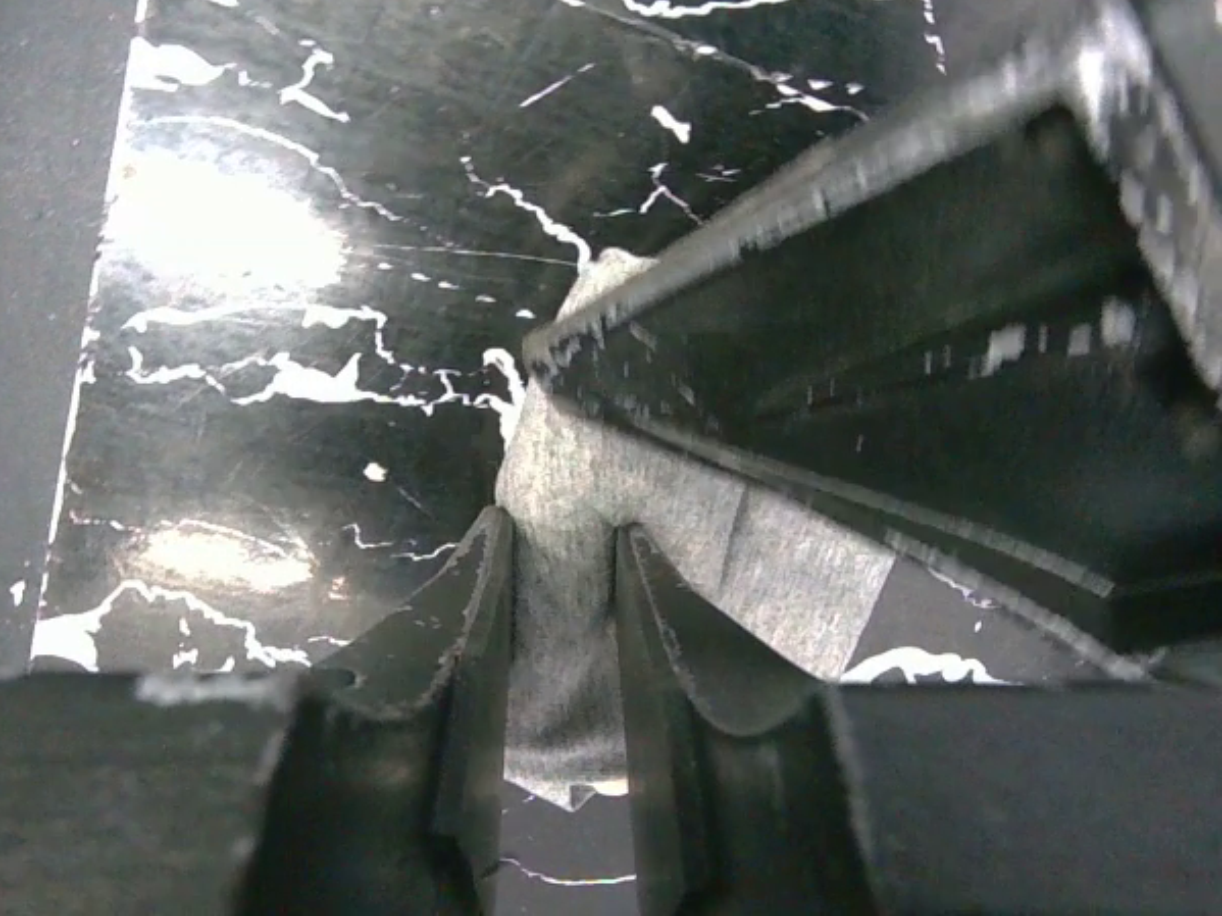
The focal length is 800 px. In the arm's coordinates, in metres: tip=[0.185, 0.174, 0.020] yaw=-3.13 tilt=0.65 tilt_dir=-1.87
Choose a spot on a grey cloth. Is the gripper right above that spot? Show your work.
Grey cloth: at (788, 574)
Spot straight below the gripper: (567, 539)
Gap right in the picture ≈ 0.046 m
Gap up in the picture ≈ -0.014 m
Picture right, in the arm's axes = (cos(yaw), sin(yaw)) = (cos(-3.13), sin(-3.13)) = (-1.000, -0.012)
Picture up, in the arm's axes = (-sin(yaw), cos(yaw)) = (0.012, -1.000)
Move = gap right × picture right + gap up × picture up = 0.046 × (-1.000, -0.012) + (-0.014) × (0.012, -1.000) = (-0.046, 0.013) m
Goal = tip + move = (0.185, 0.174) + (-0.046, 0.013) = (0.139, 0.187) m
Distance to move = √((-0.046)² + 0.013²) = 0.048 m
Lined up (within 0.02 m)? 0.048 ≥ 0.02, so no
